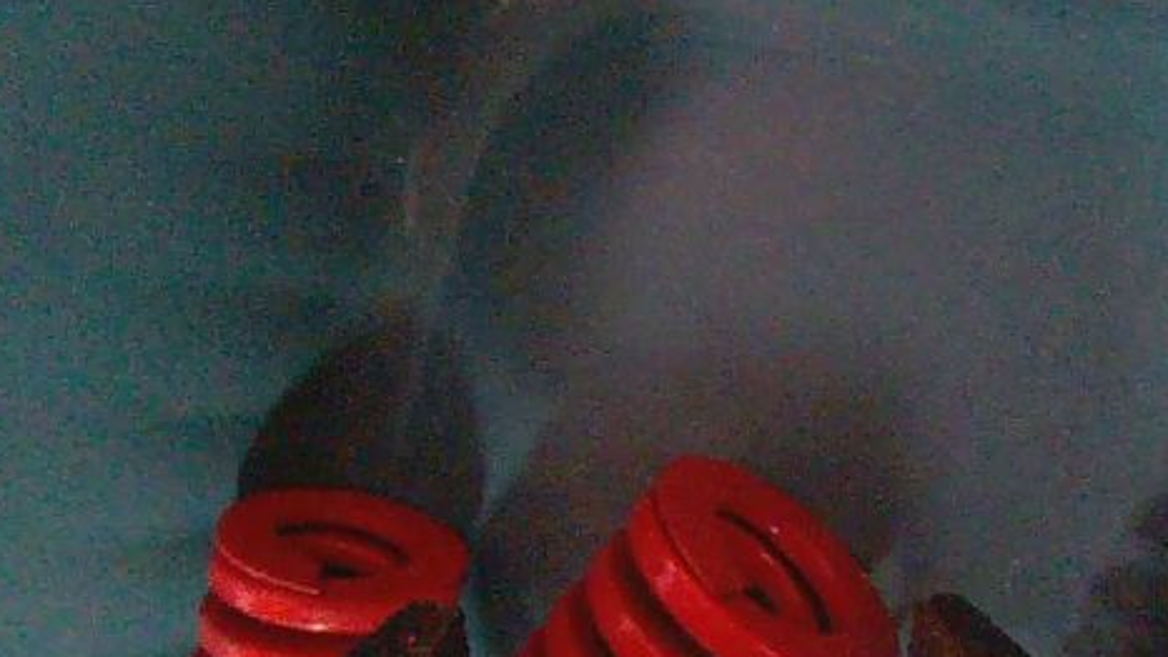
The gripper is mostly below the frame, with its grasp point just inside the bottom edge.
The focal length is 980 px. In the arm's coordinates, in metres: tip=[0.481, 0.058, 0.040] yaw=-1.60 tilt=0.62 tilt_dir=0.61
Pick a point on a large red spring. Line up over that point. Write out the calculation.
Large red spring: at (720, 643)
Going straight down, the gripper lands at: (690, 647)
Error right in the image ≈ 0.006 m
Error up in the image ≈ 0.003 m
Image right, in the arm's axes = (cos(yaw), sin(yaw)) = (cos(-1.60), sin(-1.60)) = (-0.029, -1.000)
Image up, in the arm's axes = (-sin(yaw), cos(yaw)) = (1.000, -0.029)
Move = error right × image right + error up × image up = 0.006 × (-0.029, -1.000) + 0.003 × (1.000, -0.029) = (0.003, -0.006) m
Goal = tip + move = (0.481, 0.058) + (0.003, -0.006) = (0.484, 0.052) m
Distance to move = √(0.003² + (-0.006)²) = 0.007 m
Lined up before the move (within 0.02 m)? 0.007 < 0.02, so yes
